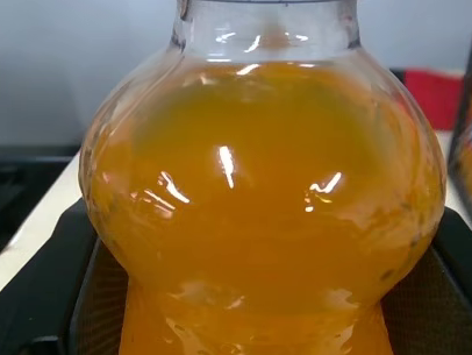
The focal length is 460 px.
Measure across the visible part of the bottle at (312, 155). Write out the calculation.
Real size ≈ 5.6 cm
Edge pixels: (81, 155), (441, 155)
Size in the image = 441 - 81 = 360 px
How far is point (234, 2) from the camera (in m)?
0.063
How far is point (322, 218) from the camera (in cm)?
6.1
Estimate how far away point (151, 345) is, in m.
0.078
